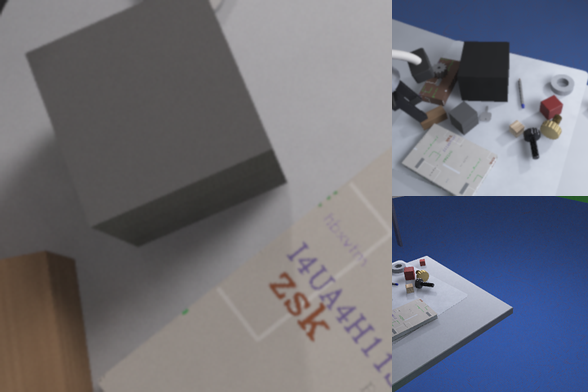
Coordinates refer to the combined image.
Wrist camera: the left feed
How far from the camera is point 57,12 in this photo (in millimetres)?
285

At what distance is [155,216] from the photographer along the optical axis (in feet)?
0.778

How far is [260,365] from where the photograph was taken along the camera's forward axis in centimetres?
24.1

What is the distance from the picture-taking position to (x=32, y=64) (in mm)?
231

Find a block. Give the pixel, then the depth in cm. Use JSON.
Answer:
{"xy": [155, 117], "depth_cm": 22.3}
